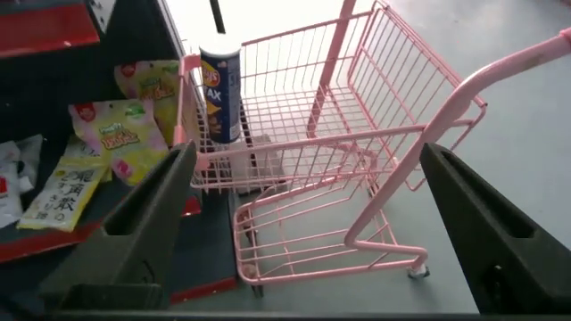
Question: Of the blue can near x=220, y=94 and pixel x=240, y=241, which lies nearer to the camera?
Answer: The blue can near x=220, y=94 is nearer.

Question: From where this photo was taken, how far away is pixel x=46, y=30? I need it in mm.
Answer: Roughly 336 millimetres from the viewpoint.

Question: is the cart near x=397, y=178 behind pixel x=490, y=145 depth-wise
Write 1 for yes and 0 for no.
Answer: 0

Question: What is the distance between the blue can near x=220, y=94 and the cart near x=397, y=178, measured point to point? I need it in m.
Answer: My estimate is 0.348 metres.

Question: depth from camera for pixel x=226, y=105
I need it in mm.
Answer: Roughly 554 millimetres.

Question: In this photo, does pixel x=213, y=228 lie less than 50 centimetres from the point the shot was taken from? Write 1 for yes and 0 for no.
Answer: 0

